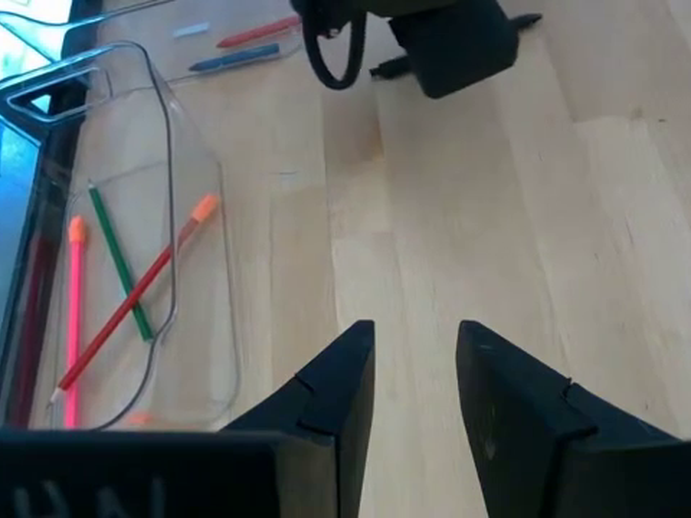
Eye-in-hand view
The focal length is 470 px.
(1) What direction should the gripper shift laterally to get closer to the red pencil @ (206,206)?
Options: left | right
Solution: left
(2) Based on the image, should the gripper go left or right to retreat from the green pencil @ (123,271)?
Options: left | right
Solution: right
